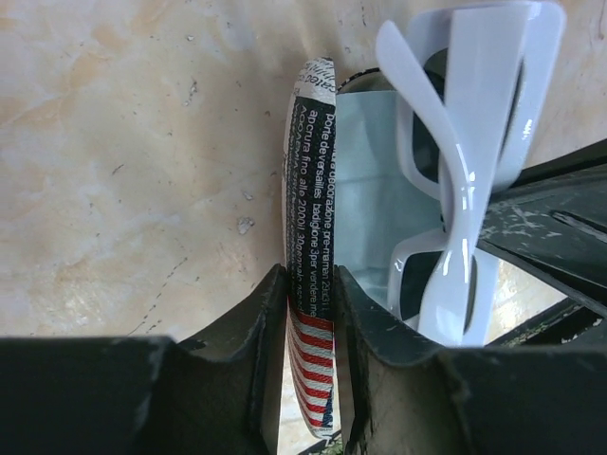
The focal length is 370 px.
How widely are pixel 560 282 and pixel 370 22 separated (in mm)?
137

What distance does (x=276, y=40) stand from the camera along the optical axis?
0.530 ft

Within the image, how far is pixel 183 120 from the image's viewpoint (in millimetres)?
160

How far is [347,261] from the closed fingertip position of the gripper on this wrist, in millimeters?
41

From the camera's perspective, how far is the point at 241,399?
5.2 cm

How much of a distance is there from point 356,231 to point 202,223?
0.07m

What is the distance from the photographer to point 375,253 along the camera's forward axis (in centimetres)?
18.2

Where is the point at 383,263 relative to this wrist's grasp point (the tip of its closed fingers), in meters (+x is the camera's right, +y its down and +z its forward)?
(0.036, -0.002, 0.032)

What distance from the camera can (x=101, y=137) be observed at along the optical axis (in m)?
0.15

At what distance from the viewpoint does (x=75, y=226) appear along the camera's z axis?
16.0cm

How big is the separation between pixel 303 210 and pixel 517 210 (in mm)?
76

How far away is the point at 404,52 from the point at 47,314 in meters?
0.18

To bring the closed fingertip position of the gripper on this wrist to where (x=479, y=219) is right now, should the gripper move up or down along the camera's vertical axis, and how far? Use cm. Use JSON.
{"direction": "up", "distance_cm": 2.2}

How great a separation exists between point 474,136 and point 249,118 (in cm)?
9.9

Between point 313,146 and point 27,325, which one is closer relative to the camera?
point 313,146

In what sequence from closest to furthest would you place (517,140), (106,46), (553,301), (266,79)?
1. (517,140)
2. (106,46)
3. (266,79)
4. (553,301)

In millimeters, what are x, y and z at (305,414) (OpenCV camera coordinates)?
(-1, 80, 158)

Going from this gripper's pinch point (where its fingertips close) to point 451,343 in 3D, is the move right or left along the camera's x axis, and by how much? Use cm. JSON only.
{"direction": "right", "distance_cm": 5.5}

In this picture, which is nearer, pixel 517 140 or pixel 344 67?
pixel 517 140

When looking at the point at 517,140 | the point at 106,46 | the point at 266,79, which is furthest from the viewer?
the point at 266,79

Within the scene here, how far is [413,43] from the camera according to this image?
10.9 centimetres

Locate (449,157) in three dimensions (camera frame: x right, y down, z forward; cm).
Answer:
(4.3, -2.1, 11.2)

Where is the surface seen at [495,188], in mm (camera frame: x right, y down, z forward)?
(67, -14, 132)

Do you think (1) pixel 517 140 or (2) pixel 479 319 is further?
(2) pixel 479 319

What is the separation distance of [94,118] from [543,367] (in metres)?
0.17

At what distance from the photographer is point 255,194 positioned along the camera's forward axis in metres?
0.18

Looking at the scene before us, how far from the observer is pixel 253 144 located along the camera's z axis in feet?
0.57
